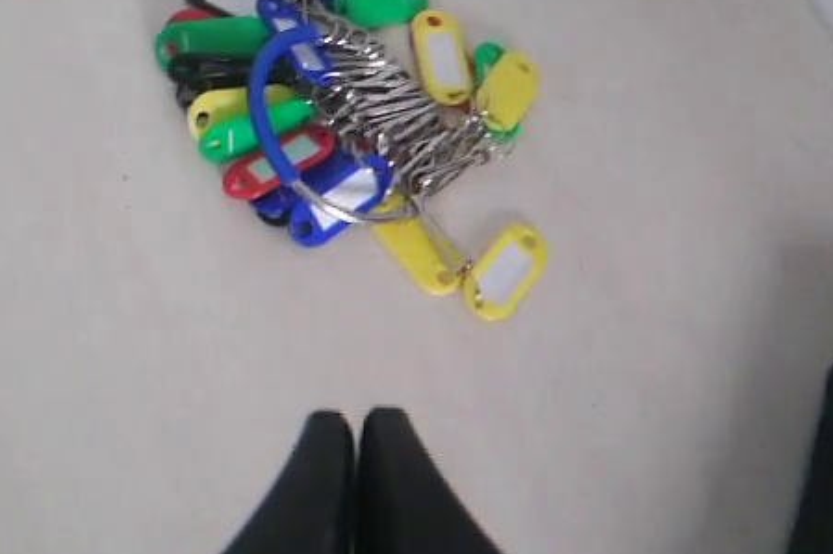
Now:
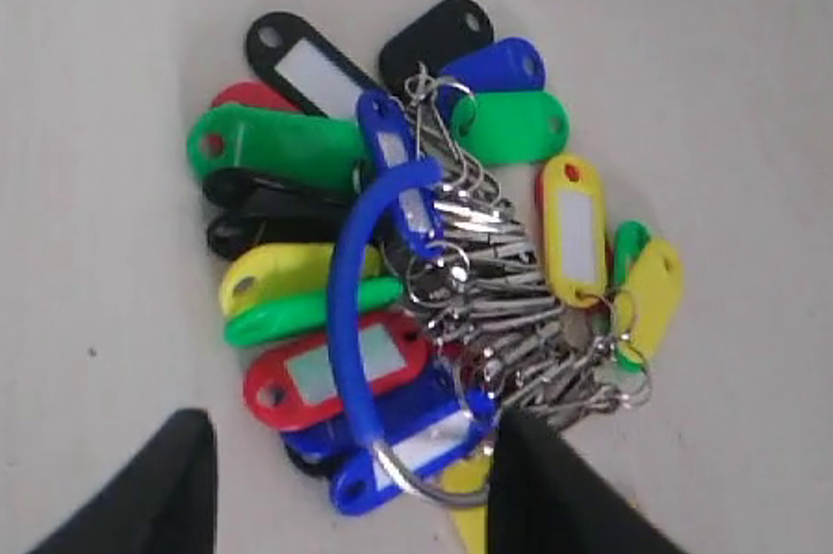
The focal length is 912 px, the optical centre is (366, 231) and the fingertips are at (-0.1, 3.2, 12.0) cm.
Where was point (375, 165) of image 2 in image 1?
[274, 36]
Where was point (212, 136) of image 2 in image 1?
[170, 45]
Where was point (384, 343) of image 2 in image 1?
[307, 142]
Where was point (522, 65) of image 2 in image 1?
out of view
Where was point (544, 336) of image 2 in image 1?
[423, 122]
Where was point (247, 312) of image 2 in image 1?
[208, 134]
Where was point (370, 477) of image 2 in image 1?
[311, 216]
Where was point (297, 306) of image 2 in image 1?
[240, 125]
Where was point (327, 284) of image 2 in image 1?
[249, 103]
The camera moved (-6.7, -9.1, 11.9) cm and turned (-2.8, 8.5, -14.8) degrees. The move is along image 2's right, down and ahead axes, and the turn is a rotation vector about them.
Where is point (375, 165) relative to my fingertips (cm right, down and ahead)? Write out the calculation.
In image 1: (274, 36)
Lens distortion: small
Without the rotation = (274, 36) rotated by (2.8, -8.5, 14.8) degrees = (195, -51)
Shift in y = -51 - 165 = -216 px
Pixels from centre = -51 - 231 = -282 px
Depth = (focal length · move down - pixels from centre · move ahead) / shift = (912 · (-9.1) - (-282) · 11.9) / (-216) = (-8299.2 - (-3355.8)) / (-216) = -4943.4 / (-216) = 22.9 cm
Right of the camera = (x - centre x) · depth / focal length = (375 - 366) · 22.9 / 912 = 0.2 cm
Down from the camera = (y - centre y) · depth / focal length = (165 - 231) · 22.9 / 912 = -1.7 cm
Offset = (right, down, depth) - fingertips = (0.2, -1.7, 22.9) - (-0.1, 3.2, 12.0) = (0.3, -4.9, 10.9) cm
Would the fingertips close on that exact spot? no
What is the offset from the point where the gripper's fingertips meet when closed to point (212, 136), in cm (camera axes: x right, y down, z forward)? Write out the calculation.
In image 1: (170, 45)
Lens distortion: small
Without the rotation = (170, 45) rotated by (2.8, -8.5, 14.8) degrees = (85, -75)
Shift in y = -75 - 136 = -211 px
Pixels from centre = -75 - 231 = -306 px
Depth = (focal length · move down - pixels from centre · move ahead) / shift = (912 · (-9.1) - (-306) · 11.9) / (-211) = (-8299.2 - (-3641.4)) / (-211) = -4657.8 / (-211) = 22.1 cm
Right of the camera = (x - centre x) · depth / focal length = (212 - 366) · 22.1 / 912 = -3.7 cm
Down from the camera = (y - centre y) · depth / focal length = (136 - 231) · 22.1 / 912 = -2.3 cm
Offset = (right, down, depth) - fingertips = (-3.7, -2.3, 22.1) - (-0.1, 3.2, 12.0) = (-3.6, -5.5, 10.1) cm
Would the fingertips close on that exact spot? no
